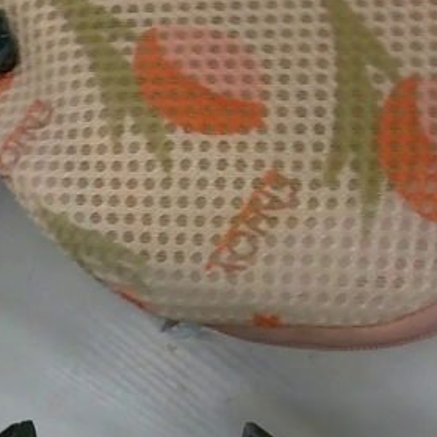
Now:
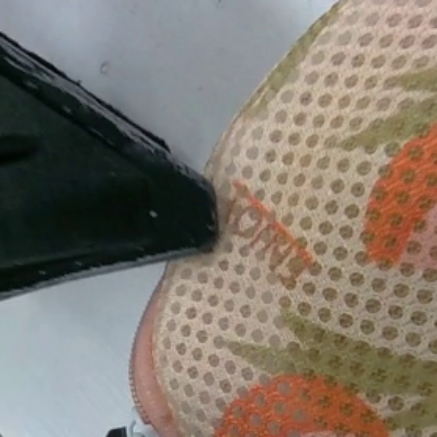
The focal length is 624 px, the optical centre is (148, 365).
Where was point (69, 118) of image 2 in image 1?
moved
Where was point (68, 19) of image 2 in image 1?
out of view
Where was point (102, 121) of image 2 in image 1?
moved
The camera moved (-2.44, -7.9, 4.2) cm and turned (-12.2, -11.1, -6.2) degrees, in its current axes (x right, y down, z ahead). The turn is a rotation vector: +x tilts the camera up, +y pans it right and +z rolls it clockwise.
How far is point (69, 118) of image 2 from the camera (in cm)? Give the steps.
Same point in image 1: it moved, so can't triangulate
Depth ≈ 11.2 cm
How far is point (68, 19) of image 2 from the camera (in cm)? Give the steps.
Same point in image 1: out of view, so can't triangulate
Depth ≈ 22.5 cm
